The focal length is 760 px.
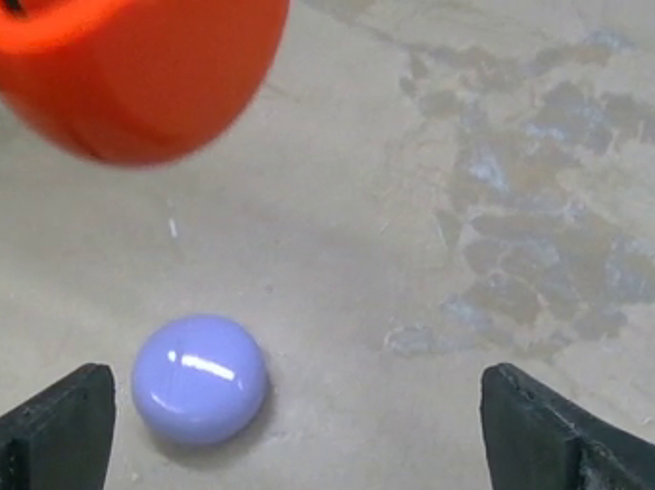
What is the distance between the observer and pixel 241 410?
261 millimetres

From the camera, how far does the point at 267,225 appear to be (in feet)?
1.066

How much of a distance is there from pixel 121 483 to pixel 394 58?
23.5 cm

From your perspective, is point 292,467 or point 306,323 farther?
point 306,323

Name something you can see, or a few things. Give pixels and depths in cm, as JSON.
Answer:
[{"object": "shut lavender round case", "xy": [198, 379], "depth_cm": 26.4}]

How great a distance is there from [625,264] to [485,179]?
0.068 metres

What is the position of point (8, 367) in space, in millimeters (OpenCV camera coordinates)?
(-127, 49, 293)

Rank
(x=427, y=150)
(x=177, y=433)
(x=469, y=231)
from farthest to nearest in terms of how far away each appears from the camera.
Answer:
1. (x=427, y=150)
2. (x=469, y=231)
3. (x=177, y=433)

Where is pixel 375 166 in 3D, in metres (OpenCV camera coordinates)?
(0.021, -0.034, 0.340)

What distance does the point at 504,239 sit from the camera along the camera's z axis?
1.035ft

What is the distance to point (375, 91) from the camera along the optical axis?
36.5 centimetres

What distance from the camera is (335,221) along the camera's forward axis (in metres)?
0.325

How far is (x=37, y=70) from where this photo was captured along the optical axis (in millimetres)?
84

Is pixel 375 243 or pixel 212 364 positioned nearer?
pixel 212 364

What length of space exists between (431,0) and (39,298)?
244mm

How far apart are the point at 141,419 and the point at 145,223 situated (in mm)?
91

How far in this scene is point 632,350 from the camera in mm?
285

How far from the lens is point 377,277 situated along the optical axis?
0.308 m
